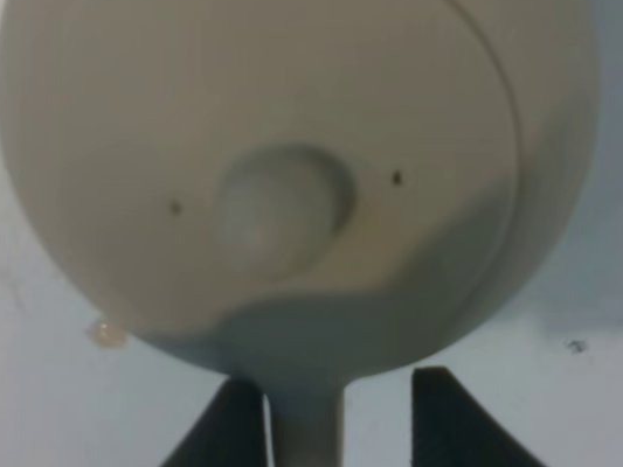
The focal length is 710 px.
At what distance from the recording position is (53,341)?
188 millimetres

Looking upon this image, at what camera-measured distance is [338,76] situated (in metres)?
0.090

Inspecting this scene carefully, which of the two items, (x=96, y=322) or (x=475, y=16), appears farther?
(x=96, y=322)

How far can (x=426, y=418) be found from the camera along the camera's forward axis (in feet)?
0.328

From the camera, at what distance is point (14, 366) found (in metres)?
0.192

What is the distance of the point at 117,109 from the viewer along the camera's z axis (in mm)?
92

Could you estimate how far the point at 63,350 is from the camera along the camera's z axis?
18.9 cm

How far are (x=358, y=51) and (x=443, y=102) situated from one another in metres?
0.014

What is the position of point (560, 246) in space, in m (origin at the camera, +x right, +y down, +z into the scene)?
(0.060, 0.003, 0.172)

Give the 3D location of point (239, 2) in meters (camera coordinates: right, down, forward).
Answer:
(-0.009, -0.028, 0.087)

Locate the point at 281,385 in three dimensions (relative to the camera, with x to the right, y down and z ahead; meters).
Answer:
(-0.005, 0.023, 0.108)

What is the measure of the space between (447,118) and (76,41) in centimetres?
4.9

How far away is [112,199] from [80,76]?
0.65 inches

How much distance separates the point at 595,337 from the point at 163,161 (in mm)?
133

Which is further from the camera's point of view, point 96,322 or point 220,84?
point 96,322

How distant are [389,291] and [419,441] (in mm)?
21

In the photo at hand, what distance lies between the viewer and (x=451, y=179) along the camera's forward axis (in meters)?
0.098

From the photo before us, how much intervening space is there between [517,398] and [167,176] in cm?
13.3

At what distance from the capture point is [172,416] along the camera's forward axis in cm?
19.8

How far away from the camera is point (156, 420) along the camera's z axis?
0.651 ft

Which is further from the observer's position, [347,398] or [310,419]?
[347,398]
